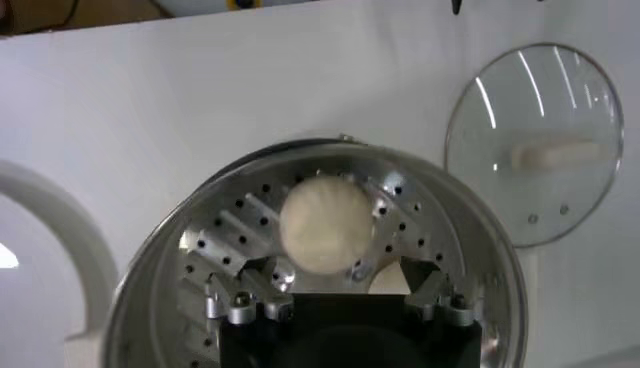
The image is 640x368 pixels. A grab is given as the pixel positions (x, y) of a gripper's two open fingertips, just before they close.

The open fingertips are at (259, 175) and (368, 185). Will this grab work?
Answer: No

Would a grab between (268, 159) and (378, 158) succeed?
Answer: No

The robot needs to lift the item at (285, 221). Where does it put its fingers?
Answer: [[272, 220], [375, 222]]

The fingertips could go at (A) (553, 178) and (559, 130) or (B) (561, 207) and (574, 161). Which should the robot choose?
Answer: A

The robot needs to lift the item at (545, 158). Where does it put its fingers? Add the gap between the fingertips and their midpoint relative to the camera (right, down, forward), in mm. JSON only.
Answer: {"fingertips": [[546, 137], [547, 174]], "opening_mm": 51, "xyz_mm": [299, -39, 436]}

